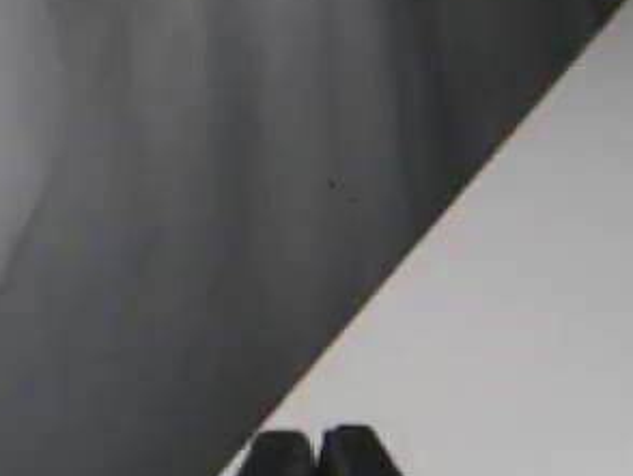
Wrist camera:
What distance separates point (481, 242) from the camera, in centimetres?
71.9 cm
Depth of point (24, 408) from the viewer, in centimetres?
78.7 cm
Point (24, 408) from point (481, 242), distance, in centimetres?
35.8 cm
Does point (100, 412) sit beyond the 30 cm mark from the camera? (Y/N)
Y
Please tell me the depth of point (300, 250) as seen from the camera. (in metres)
0.980 m
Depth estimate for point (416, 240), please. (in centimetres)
110.9 cm
